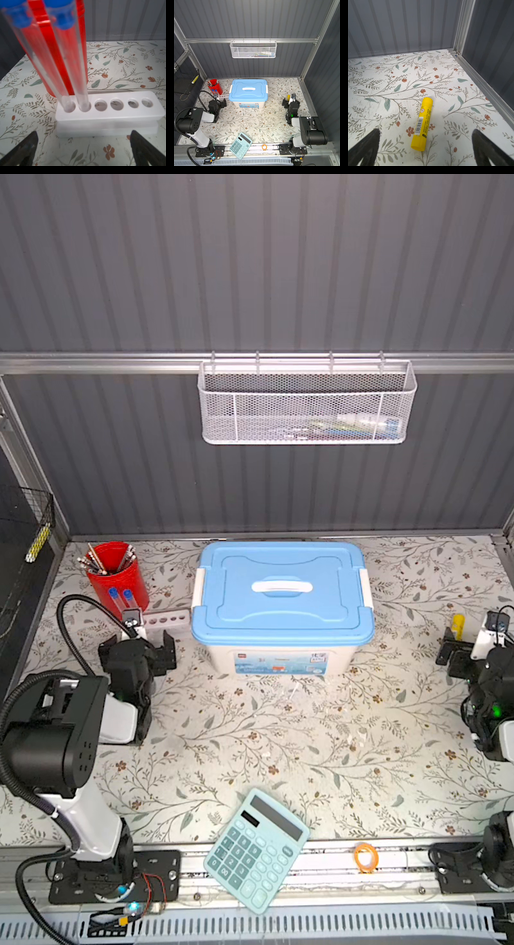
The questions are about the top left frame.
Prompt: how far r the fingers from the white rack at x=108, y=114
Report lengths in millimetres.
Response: Looks like 43 mm.

